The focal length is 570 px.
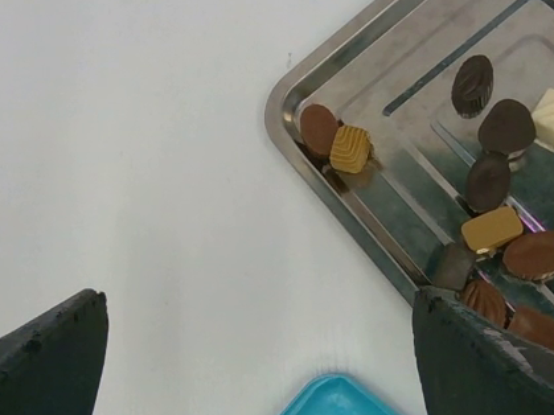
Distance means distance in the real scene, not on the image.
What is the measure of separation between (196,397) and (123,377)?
55 millimetres

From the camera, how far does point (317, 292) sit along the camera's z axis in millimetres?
360

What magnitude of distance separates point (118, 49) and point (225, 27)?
9.2 cm

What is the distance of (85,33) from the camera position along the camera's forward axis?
0.477 meters

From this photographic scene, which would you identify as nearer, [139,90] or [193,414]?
[193,414]

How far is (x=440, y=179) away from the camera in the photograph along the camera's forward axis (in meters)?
0.359

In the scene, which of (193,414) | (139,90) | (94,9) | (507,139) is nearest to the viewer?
(507,139)

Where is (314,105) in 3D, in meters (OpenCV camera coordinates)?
(0.024, -0.067, 0.381)

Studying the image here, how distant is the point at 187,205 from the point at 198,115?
2.71 inches

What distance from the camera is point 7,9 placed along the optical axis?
51.2 cm

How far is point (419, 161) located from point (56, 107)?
292mm

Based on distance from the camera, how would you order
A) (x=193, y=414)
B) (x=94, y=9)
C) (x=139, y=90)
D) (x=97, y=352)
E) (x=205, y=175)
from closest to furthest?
(x=97, y=352)
(x=193, y=414)
(x=205, y=175)
(x=139, y=90)
(x=94, y=9)

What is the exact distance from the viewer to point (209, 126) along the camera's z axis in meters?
0.417

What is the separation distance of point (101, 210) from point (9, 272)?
88 millimetres

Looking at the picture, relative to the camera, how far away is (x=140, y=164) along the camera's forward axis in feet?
1.392

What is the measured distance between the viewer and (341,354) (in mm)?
346

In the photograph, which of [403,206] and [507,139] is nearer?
[507,139]

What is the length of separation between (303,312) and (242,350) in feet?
0.153

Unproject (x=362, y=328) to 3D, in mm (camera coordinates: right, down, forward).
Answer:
(52, 74, 346)

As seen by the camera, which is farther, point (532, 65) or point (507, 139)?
point (532, 65)

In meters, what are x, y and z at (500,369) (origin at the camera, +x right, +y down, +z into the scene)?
(0.036, 0.026, 0.092)

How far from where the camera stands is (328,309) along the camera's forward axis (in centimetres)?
35.6

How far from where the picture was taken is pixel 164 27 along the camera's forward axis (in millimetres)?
455
